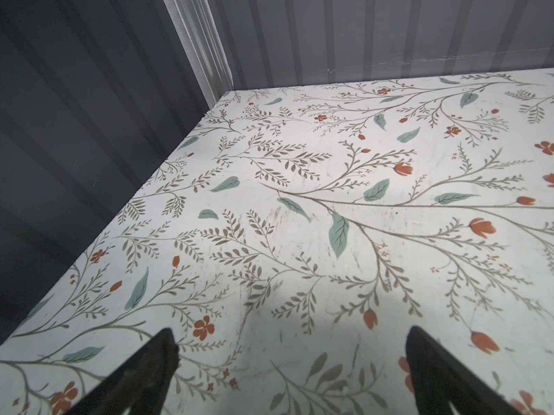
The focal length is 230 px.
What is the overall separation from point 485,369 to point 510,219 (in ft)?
0.330

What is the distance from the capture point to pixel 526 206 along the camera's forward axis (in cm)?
15.7

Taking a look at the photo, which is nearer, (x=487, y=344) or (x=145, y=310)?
(x=487, y=344)

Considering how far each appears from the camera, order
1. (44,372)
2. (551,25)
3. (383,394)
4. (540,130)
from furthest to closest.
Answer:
(551,25) > (540,130) > (44,372) > (383,394)

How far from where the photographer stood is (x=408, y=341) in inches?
3.53

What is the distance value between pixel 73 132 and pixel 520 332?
399 mm

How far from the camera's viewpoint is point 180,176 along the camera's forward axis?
0.279m

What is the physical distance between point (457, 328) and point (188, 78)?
1.511ft

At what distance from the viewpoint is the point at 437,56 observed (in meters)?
0.322

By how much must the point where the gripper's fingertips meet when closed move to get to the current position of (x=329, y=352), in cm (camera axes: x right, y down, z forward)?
(2.6, 2.7, 3.8)

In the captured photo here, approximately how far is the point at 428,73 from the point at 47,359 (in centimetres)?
51.2

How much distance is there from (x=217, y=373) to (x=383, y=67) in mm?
418

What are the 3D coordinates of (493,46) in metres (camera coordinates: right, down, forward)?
(0.288, -0.200, 0.294)

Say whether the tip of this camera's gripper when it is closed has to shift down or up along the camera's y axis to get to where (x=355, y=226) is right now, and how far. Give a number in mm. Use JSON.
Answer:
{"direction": "up", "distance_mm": 37}

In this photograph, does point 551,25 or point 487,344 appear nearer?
point 487,344

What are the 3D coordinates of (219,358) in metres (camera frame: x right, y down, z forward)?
(-0.034, 0.086, 0.144)

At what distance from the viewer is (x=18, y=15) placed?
0.220 metres

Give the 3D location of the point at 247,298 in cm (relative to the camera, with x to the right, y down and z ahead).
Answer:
(-2.0, 6.0, 16.4)

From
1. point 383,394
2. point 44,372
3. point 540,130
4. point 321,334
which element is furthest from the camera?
point 540,130

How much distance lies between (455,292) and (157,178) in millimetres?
304

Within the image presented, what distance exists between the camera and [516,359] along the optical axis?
0.357ft

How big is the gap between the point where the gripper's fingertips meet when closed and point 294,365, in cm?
5.0

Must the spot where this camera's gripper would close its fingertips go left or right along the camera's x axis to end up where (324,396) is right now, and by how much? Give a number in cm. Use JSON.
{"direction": "right", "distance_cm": 2.0}

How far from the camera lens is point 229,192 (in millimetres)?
241

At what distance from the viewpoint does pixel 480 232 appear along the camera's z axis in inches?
6.02

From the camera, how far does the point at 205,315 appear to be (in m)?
0.164
